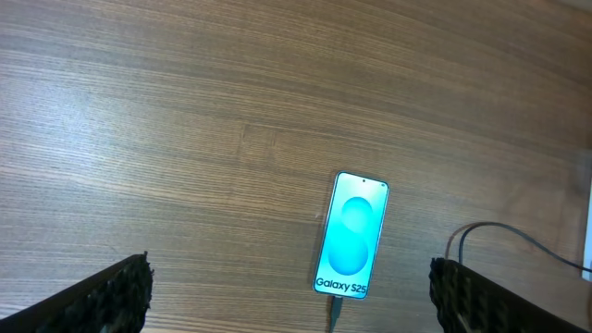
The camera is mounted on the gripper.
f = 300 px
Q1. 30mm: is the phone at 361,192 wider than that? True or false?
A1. true

